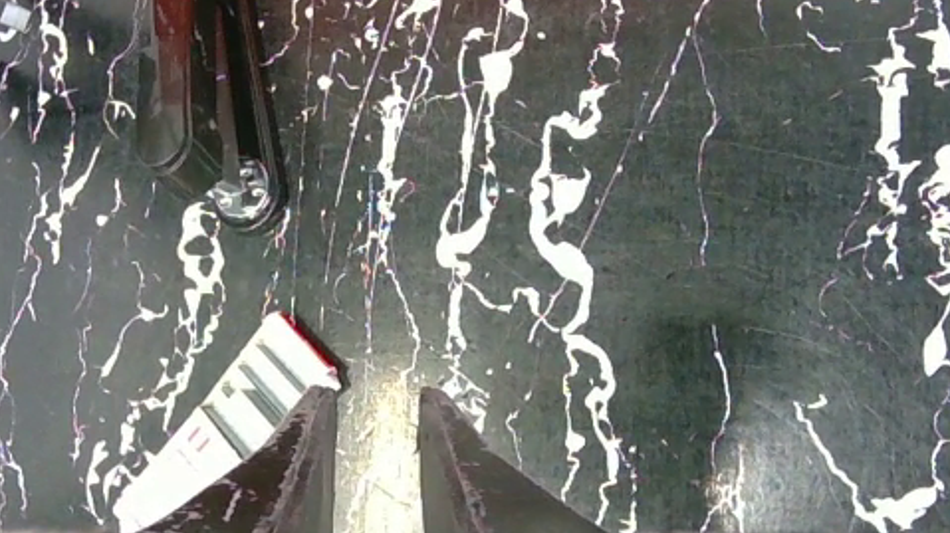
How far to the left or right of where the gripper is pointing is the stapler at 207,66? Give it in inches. left 2.9 inches
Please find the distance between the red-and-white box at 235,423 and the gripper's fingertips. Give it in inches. approximately 8.3 inches
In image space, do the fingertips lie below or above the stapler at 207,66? below
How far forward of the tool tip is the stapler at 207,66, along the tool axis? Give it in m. approximately 0.207 meters
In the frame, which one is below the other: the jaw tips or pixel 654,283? the jaw tips
